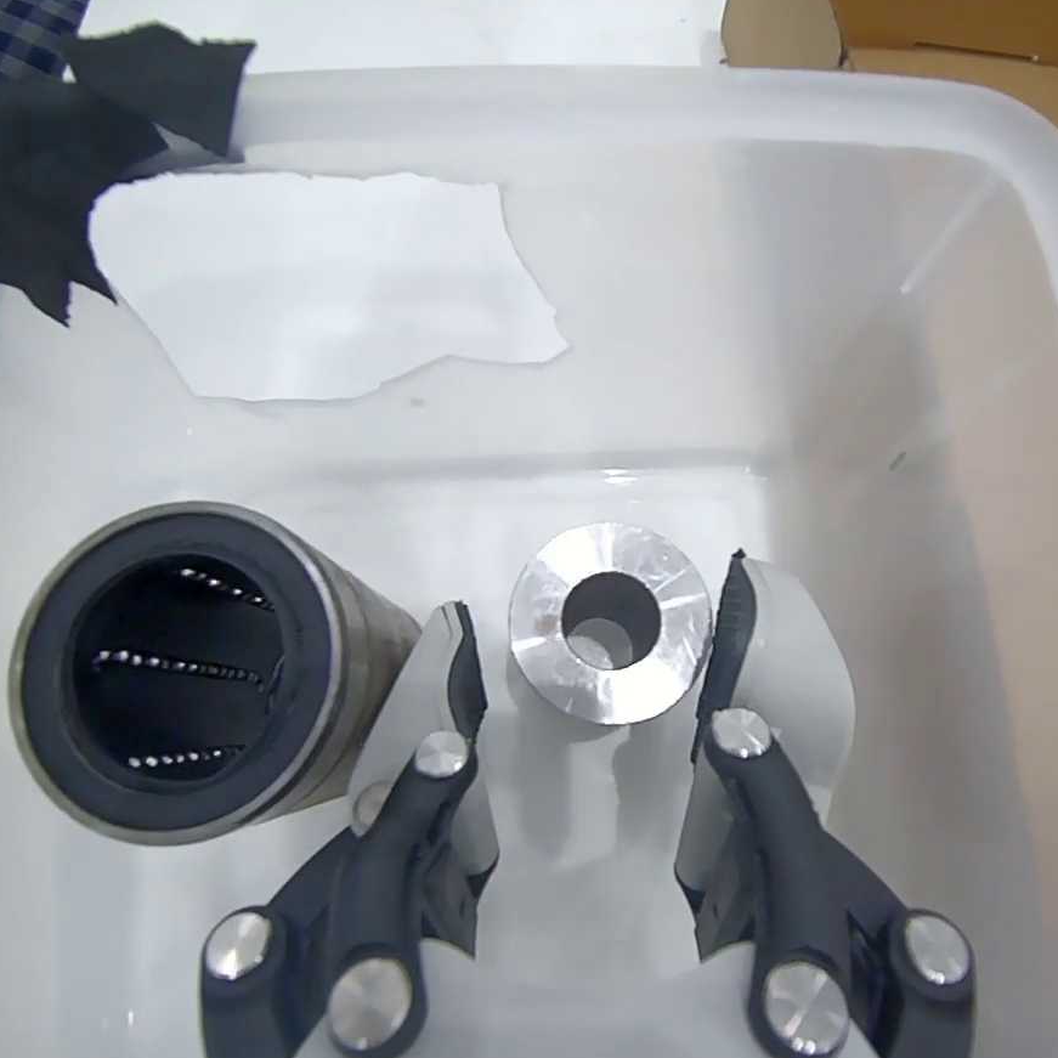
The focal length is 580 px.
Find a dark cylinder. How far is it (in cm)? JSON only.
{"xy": [199, 675], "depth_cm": 11.4}
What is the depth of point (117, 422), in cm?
13.0
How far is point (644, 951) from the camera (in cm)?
14.5
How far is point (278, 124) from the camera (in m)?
0.072
